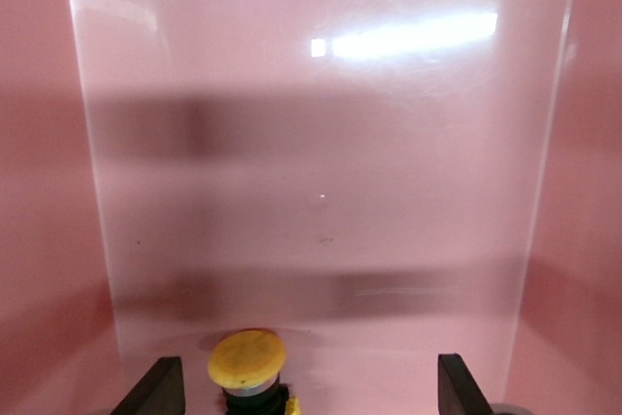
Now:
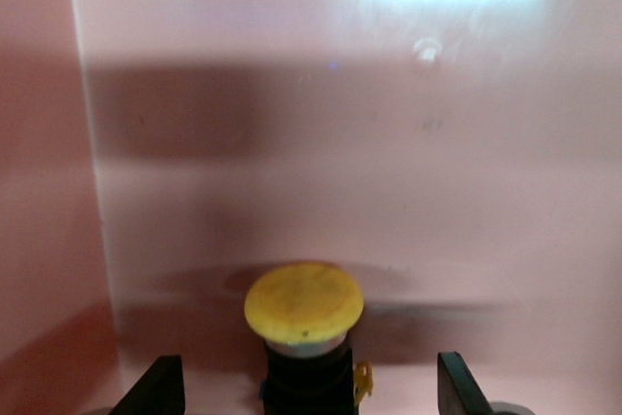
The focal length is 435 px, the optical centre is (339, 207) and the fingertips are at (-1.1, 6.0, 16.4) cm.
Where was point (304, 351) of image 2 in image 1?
[247, 392]
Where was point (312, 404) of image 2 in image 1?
out of view
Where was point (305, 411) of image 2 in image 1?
out of view
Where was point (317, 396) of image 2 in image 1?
out of view
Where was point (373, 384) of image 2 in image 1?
[299, 411]
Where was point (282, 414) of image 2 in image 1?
out of view
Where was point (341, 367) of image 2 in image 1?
[274, 401]
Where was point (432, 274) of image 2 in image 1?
[338, 334]
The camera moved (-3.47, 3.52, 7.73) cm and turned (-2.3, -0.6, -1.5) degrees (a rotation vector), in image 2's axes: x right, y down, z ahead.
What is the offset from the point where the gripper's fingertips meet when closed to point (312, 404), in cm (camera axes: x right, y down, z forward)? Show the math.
Same point in image 1: out of view, so can't triangulate
Estimated depth ≈ 14.7 cm
Right of the camera = (x - centre x) × depth / focal length = (312 - 339) × 14.7 / 435 = -0.9 cm
Down from the camera = (y - centre y) × depth / focal length = (404 - 207) × 14.7 / 435 = 6.7 cm
Offset = (right, down, depth) - fingertips = (-0.9, 6.7, 14.7) - (-1.1, 6.0, 16.4) = (0.2, 0.7, -1.7) cm
Would closing now pinch that exact spot? yes
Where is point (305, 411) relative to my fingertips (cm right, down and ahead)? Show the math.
Same point in image 1: out of view, so can't triangulate
Estimated depth ≈ 14.8 cm
Right of the camera = (x - centre x) × depth / focal length = (305 - 339) × 14.8 / 435 = -1.2 cm
Down from the camera = (y - centre y) × depth / focal length = (411 - 207) × 14.8 / 435 = 6.9 cm
Offset = (right, down, depth) - fingertips = (-1.2, 6.9, 14.8) - (-1.1, 6.0, 16.4) = (-0.1, 0.9, -1.6) cm
Would closing now pinch that exact spot? yes
